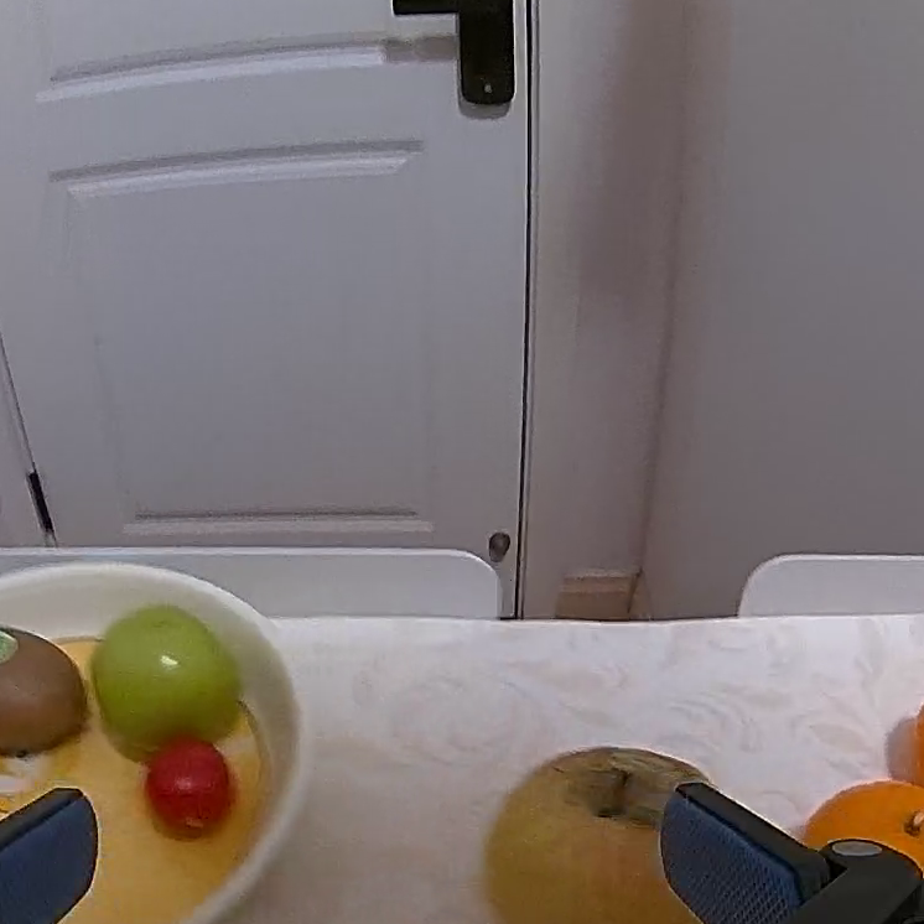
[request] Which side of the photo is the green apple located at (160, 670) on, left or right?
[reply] left
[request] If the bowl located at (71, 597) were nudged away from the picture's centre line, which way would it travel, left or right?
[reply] left
